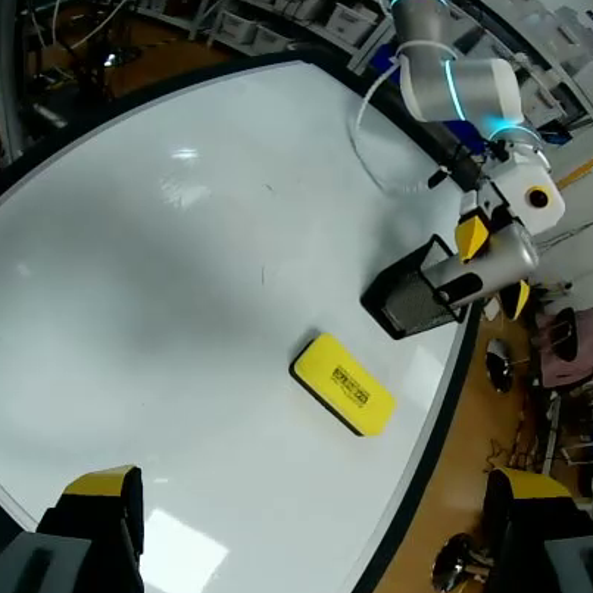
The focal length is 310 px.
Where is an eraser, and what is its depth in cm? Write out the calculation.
Location: (342, 383)
Edge pixels: (326, 408), (363, 368)
Apparent size = √((363 - 326)² + (408 - 368)²) = 54 px
Actual size ≈ 5.5 cm
Depth = focal length · actual size / apparent size = 310 · 5.5 / 54 = 31.6 cm
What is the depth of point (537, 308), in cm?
238.2
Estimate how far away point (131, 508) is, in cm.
6.6
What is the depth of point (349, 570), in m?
0.264
